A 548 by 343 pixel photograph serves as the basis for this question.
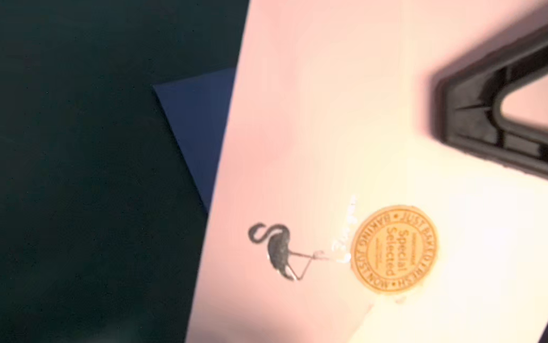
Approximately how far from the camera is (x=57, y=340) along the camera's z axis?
133 mm

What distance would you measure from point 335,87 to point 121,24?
0.364 feet

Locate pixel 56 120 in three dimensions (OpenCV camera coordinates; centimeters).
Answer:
(-7.9, -1.7, 14.2)

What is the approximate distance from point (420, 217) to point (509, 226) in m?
0.025

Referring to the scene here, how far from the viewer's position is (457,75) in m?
0.086

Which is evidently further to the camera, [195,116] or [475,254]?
[195,116]

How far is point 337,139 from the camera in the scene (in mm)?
92

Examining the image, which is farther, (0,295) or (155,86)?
(155,86)

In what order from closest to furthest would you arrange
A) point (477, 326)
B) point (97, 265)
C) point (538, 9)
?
point (538, 9)
point (477, 326)
point (97, 265)

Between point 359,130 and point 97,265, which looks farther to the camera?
point 97,265

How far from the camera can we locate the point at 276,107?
89 mm

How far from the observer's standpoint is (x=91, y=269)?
0.463 ft

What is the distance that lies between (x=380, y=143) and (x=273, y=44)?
3.5 centimetres

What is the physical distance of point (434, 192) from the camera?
0.096 metres

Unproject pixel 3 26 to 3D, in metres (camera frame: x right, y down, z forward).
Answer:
(-0.093, -0.046, 0.138)

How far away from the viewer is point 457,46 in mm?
86

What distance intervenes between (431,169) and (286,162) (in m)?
0.040

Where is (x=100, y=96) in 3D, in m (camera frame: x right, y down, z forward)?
(-0.067, -0.027, 0.151)

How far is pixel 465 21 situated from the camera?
0.085 metres

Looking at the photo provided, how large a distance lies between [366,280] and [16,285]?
4.66 inches

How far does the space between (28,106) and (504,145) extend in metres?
0.155

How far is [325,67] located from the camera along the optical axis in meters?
0.087

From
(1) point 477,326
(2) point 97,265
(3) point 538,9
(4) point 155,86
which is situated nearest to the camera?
(3) point 538,9
